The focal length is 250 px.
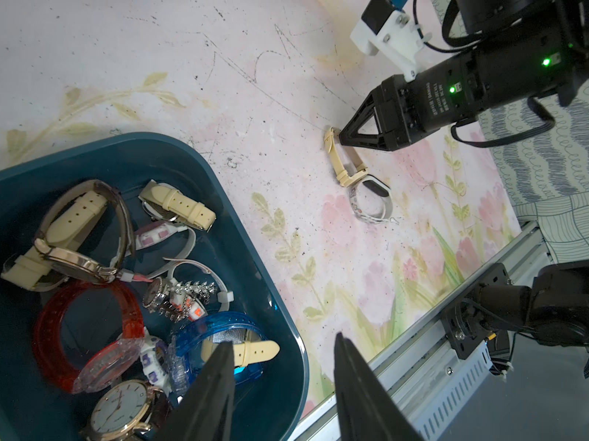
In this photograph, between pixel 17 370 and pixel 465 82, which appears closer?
pixel 17 370

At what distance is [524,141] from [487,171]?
13.0 cm

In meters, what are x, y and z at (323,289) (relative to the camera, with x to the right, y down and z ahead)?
(0.033, 0.078, 0.303)

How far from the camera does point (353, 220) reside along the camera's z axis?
1.130 ft

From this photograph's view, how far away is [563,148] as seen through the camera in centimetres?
52.4

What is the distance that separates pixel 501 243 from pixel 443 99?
407 millimetres

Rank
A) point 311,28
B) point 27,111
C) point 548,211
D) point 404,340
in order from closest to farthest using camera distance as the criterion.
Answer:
1. point 27,111
2. point 404,340
3. point 311,28
4. point 548,211

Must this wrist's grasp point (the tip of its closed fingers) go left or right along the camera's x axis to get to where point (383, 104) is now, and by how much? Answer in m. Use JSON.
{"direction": "right", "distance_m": 0.098}

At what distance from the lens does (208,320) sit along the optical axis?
202mm

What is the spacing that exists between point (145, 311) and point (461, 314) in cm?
42.6

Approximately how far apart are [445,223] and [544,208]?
0.334 metres

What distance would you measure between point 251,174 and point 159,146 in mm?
112

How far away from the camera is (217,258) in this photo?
24.4cm

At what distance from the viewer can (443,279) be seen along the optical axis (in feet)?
1.335

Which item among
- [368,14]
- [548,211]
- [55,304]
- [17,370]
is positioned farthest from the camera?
[548,211]

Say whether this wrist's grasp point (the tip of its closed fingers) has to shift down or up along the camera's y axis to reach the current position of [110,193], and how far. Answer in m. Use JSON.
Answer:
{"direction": "up", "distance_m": 0.068}

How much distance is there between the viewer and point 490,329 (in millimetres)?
409

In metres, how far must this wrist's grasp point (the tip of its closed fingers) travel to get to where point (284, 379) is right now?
0.145

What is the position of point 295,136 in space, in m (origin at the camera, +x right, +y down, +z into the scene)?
(0.000, -0.103, 0.323)

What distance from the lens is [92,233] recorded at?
0.666 ft

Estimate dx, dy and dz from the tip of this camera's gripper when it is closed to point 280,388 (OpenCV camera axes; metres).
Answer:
(-0.009, 0.086, 0.119)

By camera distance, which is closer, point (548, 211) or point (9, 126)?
point (9, 126)

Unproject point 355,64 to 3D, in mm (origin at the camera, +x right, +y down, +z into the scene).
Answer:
(99, -240, 404)

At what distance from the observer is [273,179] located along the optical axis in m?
0.297

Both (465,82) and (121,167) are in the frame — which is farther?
(465,82)

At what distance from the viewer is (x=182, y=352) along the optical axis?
187 millimetres

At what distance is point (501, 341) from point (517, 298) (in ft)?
0.436
